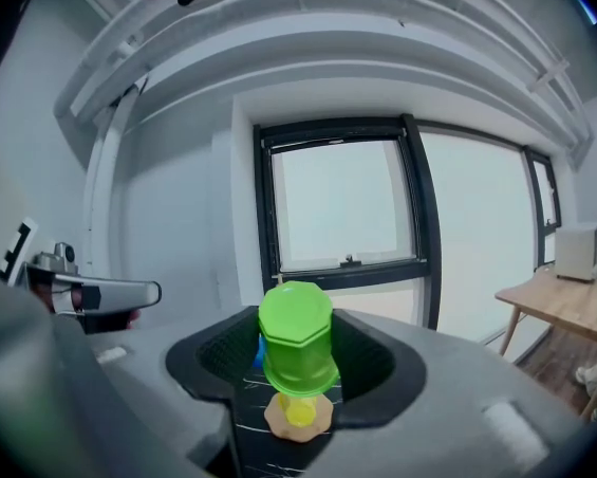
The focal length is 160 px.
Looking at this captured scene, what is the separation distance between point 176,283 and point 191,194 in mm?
390

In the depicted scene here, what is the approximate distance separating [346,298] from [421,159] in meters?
0.891

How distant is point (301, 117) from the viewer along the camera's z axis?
0.763 meters

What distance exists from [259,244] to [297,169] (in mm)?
478

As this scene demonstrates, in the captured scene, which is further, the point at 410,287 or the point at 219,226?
the point at 410,287

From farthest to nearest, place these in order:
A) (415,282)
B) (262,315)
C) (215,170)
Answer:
(415,282) > (215,170) > (262,315)

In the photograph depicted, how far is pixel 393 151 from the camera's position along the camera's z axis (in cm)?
80.7

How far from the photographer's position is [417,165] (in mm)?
703

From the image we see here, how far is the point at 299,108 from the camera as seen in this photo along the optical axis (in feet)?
2.238

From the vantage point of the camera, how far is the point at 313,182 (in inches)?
34.05

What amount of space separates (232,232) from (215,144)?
37.1 centimetres

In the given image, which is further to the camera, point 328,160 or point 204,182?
point 328,160

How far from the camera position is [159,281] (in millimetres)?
592

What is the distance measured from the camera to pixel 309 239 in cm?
88.7

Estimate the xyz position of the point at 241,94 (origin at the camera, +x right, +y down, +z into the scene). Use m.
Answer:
(-0.256, -0.642, 0.528)

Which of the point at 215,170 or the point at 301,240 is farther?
the point at 301,240

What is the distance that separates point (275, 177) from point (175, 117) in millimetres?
649

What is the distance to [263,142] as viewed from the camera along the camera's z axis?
788 millimetres

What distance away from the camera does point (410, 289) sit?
81.3cm

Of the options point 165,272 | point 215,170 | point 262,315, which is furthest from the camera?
point 165,272

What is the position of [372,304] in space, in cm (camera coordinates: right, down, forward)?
(42.2, 37.6, 84.0)

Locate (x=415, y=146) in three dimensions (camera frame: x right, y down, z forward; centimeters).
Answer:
(66.7, -51.0, 69.4)

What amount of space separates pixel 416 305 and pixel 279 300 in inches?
42.75
